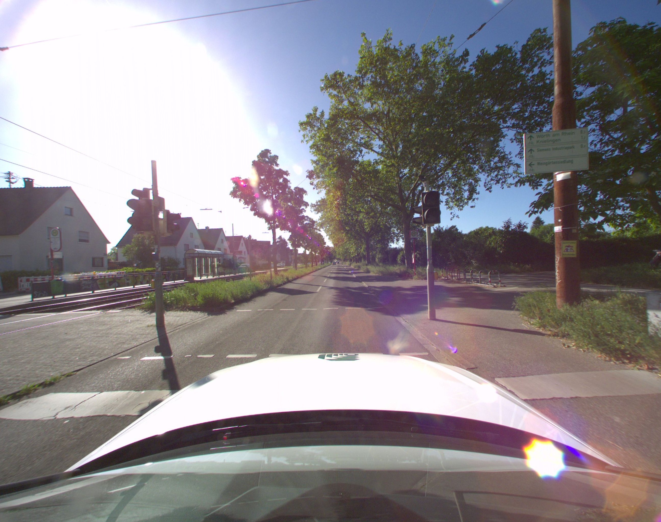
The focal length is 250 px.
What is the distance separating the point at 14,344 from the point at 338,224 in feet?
96.3

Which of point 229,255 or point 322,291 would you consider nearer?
point 322,291

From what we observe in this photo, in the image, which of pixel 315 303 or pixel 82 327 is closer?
pixel 82 327

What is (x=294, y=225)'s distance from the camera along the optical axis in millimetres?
29341

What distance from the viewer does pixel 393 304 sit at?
8.38 m

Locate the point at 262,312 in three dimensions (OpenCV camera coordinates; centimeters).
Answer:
(-224, 162, 758)

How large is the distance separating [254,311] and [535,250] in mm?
18063

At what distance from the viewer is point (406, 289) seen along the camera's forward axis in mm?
11421

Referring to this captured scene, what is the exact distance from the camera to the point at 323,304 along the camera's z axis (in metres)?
8.67

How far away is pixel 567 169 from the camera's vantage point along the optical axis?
4.53m

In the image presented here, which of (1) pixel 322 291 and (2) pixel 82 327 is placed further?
(1) pixel 322 291

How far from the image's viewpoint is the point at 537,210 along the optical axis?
10.2 meters

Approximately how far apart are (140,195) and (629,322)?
973 cm

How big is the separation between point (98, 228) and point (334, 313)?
39.7 meters

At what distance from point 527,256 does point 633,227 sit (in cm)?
524

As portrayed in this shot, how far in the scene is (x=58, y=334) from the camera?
17.5 ft

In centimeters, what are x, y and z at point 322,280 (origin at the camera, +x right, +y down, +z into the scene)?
(-108, 171, 2079)

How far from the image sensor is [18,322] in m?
6.74

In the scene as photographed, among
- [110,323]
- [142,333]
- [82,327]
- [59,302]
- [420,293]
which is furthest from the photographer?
[59,302]

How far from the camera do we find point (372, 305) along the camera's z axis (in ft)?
27.2

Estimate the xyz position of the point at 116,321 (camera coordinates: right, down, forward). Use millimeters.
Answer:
(-5801, 1625, 6550)

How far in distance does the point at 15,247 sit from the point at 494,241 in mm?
42502

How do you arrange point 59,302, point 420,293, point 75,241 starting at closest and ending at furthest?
point 420,293, point 59,302, point 75,241
